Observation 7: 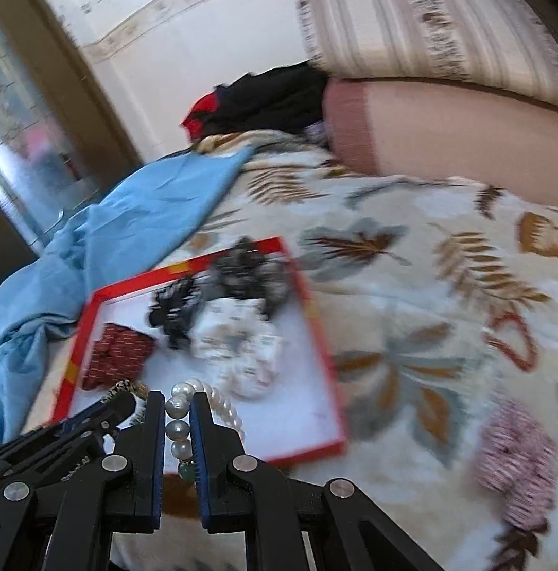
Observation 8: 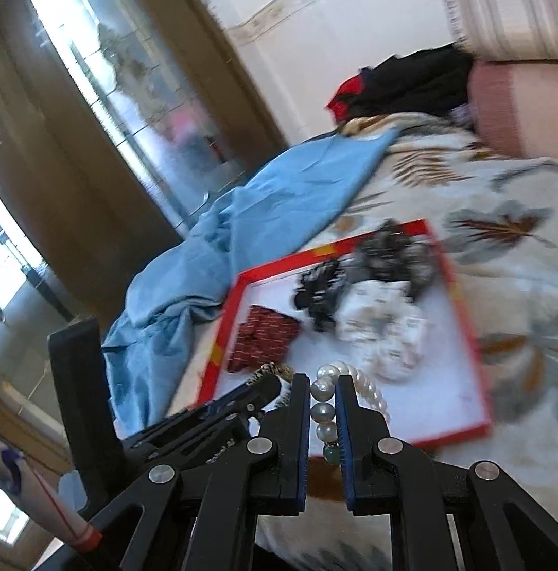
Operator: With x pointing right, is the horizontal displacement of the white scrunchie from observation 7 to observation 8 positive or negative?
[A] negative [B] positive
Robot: [B] positive
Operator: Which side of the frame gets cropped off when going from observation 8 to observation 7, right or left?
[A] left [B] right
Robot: [A] left
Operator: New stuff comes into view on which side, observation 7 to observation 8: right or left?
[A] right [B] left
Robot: [B] left
